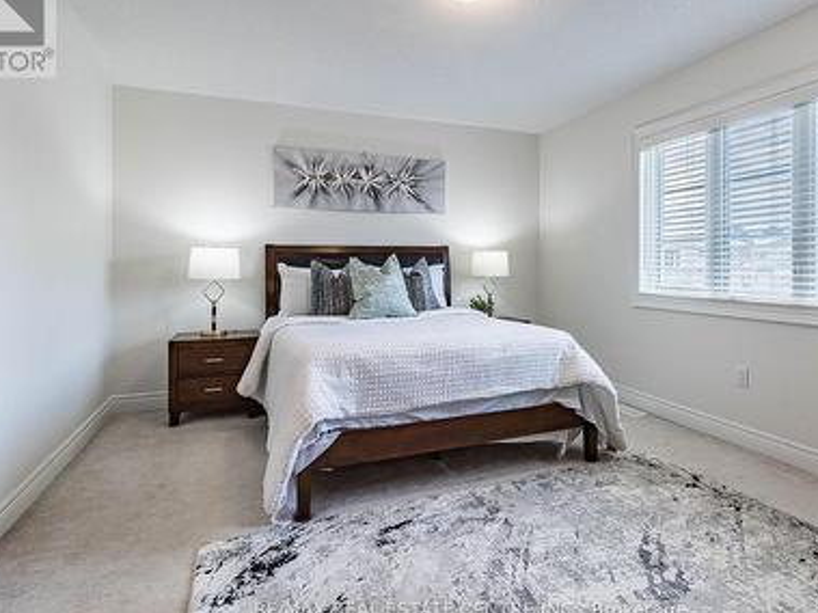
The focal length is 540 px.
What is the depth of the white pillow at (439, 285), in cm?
470.5
